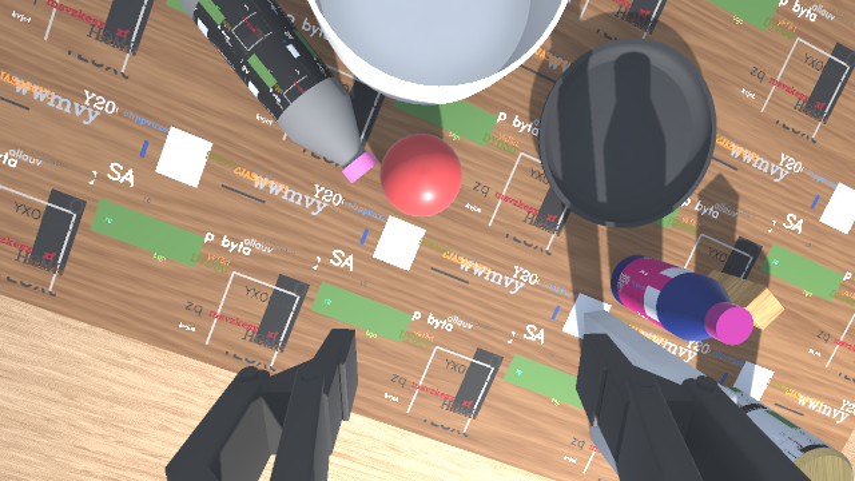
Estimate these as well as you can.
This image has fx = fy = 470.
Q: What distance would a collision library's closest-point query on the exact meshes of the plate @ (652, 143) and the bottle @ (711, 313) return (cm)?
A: Approx. 3.3cm.
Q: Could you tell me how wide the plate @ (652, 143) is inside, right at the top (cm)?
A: Approx. 16.6cm.
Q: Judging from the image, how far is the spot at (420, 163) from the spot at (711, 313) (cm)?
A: Approx. 25.2cm.
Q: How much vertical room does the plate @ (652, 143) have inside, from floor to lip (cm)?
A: Approx. 1.3cm.
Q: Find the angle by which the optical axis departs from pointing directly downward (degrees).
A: Approx. 11 degrees.
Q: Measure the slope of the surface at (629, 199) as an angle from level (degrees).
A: Approx. 0 degrees.
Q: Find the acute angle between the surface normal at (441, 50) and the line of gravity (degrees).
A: Approx. 0 degrees.
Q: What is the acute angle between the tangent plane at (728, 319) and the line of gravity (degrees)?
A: Approx. 89 degrees.
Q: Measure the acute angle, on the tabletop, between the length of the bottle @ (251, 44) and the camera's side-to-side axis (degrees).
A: Approx. 52 degrees.
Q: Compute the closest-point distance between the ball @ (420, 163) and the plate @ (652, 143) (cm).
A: Approx. 8.1cm.
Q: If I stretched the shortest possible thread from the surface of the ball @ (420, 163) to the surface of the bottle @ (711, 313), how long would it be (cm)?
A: Approx. 18.9cm.
